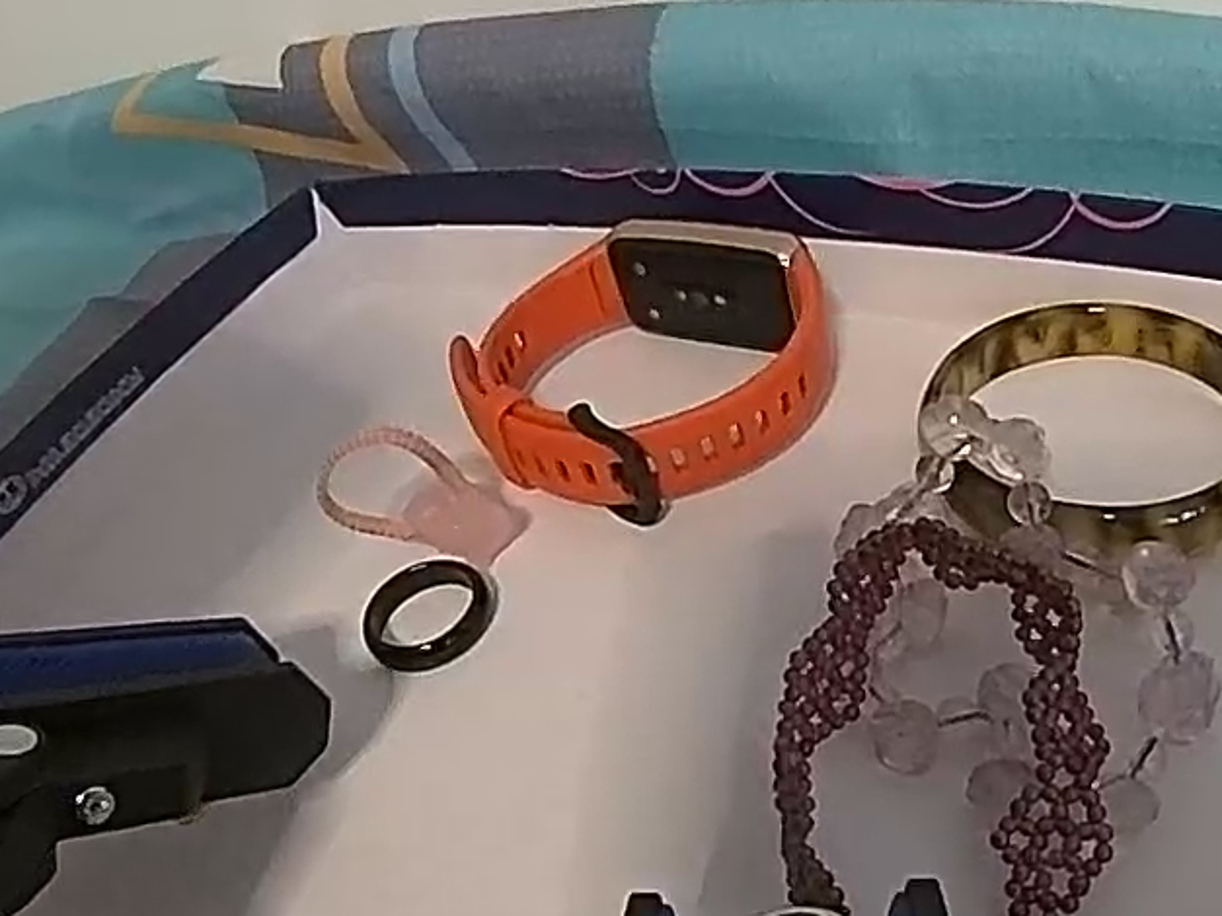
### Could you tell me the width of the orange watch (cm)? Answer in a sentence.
A grasp on the orange watch requires a jaw opening of about 6.7 centimeters.

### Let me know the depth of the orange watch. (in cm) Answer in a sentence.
In camera coordinates, the orange watch has a depth of 22.3 centimeters.

